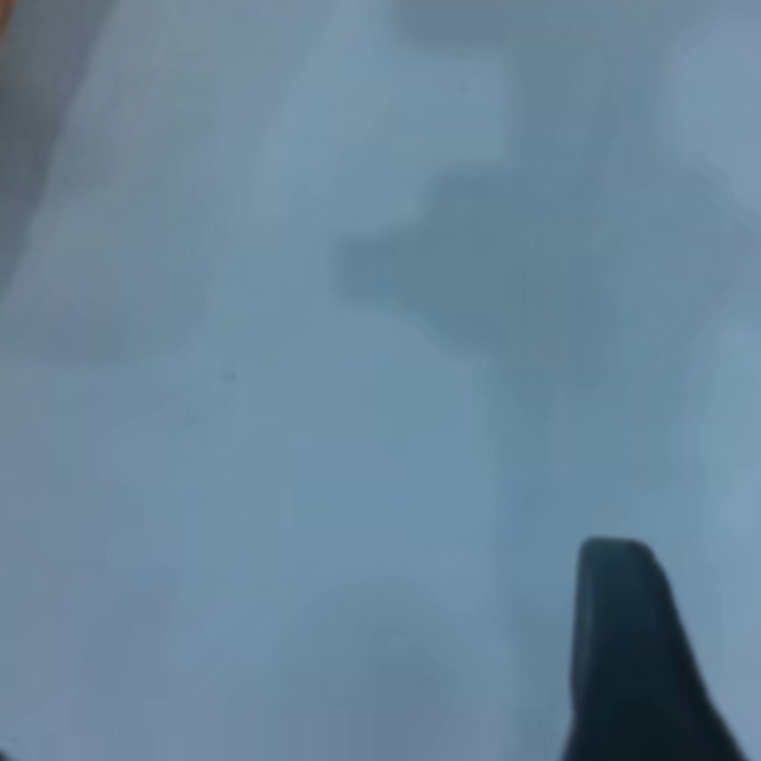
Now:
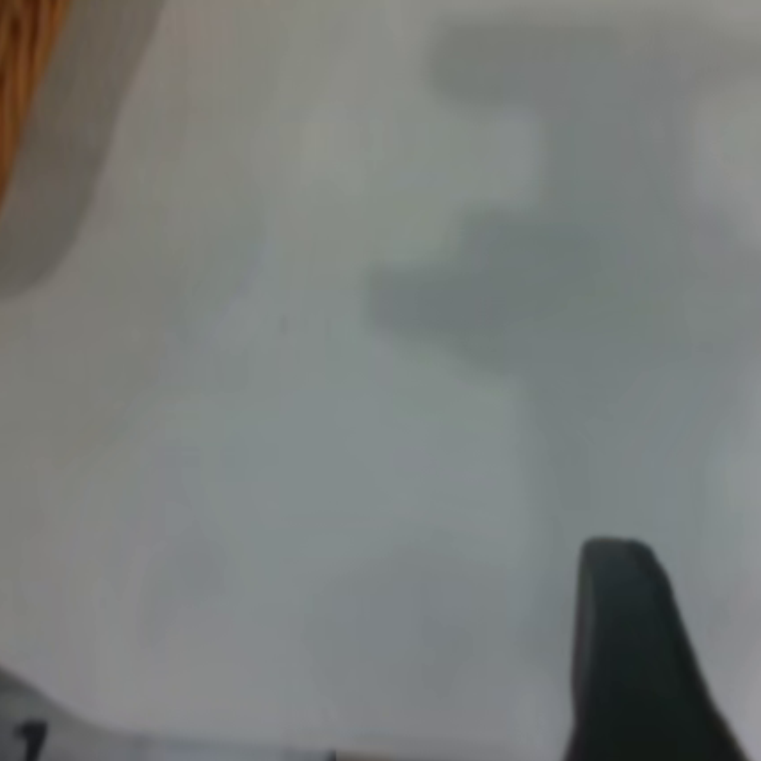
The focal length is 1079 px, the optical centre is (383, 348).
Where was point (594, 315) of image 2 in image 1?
[552, 349]
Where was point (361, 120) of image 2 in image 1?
[309, 153]
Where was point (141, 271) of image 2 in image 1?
[82, 311]
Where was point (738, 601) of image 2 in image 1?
[699, 631]
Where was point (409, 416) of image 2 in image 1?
[364, 454]
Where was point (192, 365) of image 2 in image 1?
[139, 406]
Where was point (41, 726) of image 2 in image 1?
out of view
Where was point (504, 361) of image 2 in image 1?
[460, 397]
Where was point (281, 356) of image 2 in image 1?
[231, 395]
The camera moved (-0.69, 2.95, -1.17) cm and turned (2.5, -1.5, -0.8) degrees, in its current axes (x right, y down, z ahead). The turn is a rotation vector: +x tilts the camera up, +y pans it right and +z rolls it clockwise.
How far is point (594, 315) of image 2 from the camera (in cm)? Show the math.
Match in image 1: (552, 349)
Lens distortion: small
With the camera's turn undone = (552, 349) rotated by (-2.5, 1.5, 0.8) degrees = (581, 399)
Disparity in y = 399 - 315 = 84 px
Pixels from centre = 399 - 348 = 51 px
Depth = (focal length * move down - pixels from centre * move ahead) / disparity = (1079 * 2.95 - 51 * (-1.17)) / 84 = (3183.05 - (-59.67)) / 84 = 3242.72 / 84 = 38.6 cm
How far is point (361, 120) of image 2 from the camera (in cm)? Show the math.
Match in image 1: (309, 153)
Lens distortion: small
With the camera's turn undone = (309, 153) rotated by (-2.5, 1.5, 0.8) degrees = (340, 201)
Disparity in y = 201 - 120 = 81 px
Pixels from centre = 201 - 348 = -147 px
Depth = (focal length * move down - pixels from centre * move ahead) / disparity = (1079 * 2.95 - (-147) * (-1.17)) / 81 = (3183.05 - 171.99) / 81 = 3011.06 / 81 = 37.2 cm
